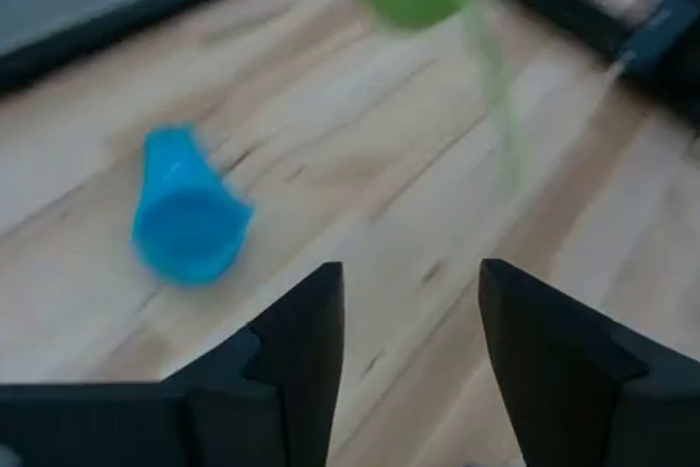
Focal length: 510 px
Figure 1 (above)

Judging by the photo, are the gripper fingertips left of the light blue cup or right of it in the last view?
Right.
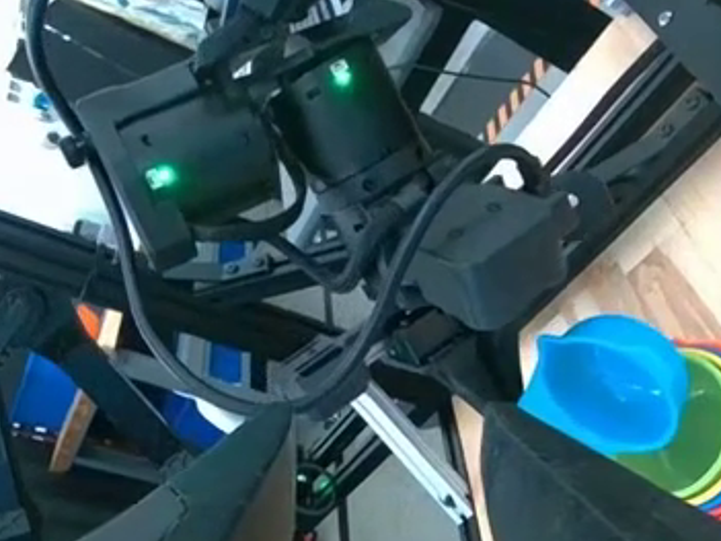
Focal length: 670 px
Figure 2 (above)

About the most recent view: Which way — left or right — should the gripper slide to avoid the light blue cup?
Left.
